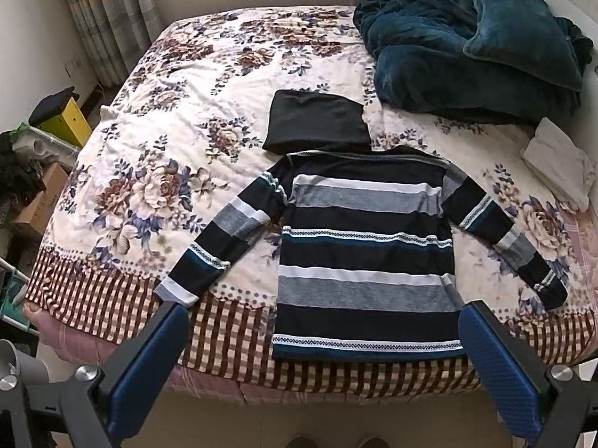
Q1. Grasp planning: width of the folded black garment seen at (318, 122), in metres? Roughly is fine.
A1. 0.28 metres

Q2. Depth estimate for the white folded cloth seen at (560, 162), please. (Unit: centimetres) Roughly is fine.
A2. 83 centimetres

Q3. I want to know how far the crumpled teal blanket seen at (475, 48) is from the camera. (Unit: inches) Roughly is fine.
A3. 31 inches

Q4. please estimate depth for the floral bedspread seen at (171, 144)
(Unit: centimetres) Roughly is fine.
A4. 91 centimetres

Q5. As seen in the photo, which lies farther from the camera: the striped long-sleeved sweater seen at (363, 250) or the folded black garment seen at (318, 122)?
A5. the folded black garment

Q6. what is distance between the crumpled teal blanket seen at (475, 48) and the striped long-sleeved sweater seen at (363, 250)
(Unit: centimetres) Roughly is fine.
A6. 67 centimetres

